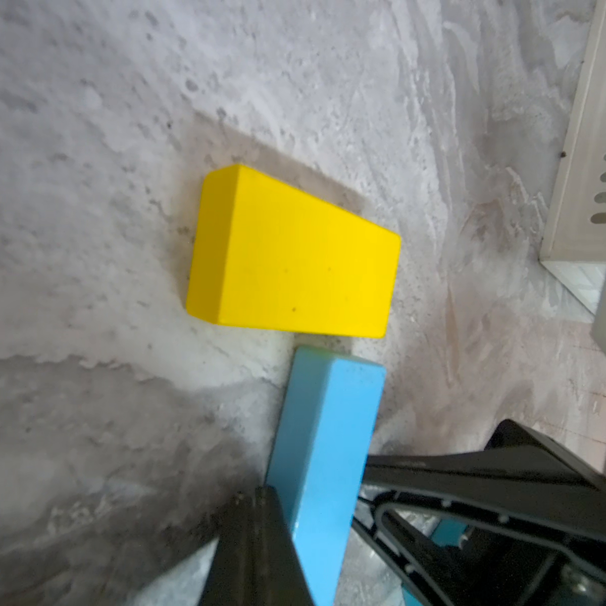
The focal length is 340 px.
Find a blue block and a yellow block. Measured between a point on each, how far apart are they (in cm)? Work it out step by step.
Blue block: at (335, 390), depth ≈ 8.9 cm
Yellow block: at (294, 266), depth ≈ 7.7 cm
Gap across the image ≈ 3.1 cm
Depth gap = 8.9 - 7.7 = 1.2 cm
Distance = √(gap across the image² + depth gap²) = √(3.1² + 1.2²) = 3.3 cm
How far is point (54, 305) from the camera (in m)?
0.062
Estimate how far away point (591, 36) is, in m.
0.218
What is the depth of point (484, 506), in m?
0.102
